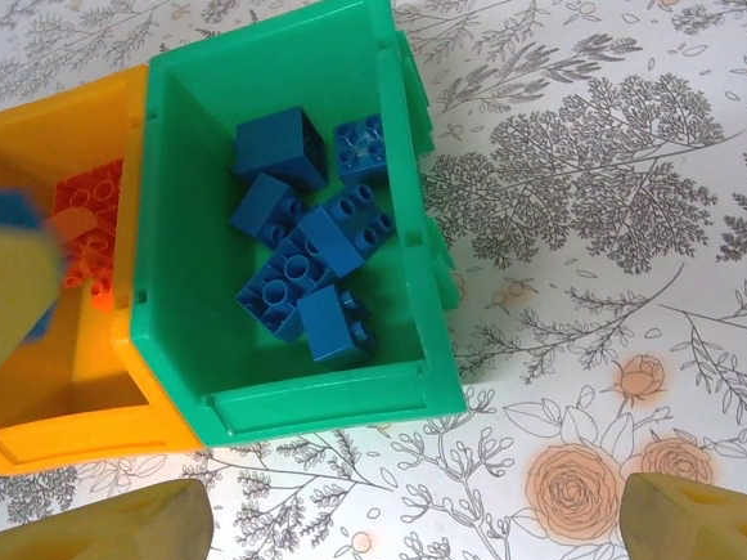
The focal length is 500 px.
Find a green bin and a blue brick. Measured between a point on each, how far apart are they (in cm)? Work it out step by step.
Green bin: pixel (336, 58), depth ≈ 23.6 cm
Blue brick: pixel (347, 228), depth ≈ 22.1 cm
Offset across the image ≈ 8.3 cm
Depth offset = 23.6 − 22.1 = 1.5 cm
Total distance = √(offset across the image² + depth offset²) = √(8.3² + 1.5²) = 8.4 cm
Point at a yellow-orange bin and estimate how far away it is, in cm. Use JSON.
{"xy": [79, 398], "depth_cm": 28.5}
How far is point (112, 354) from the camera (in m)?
0.288
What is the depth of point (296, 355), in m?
0.257
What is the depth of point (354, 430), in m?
0.243
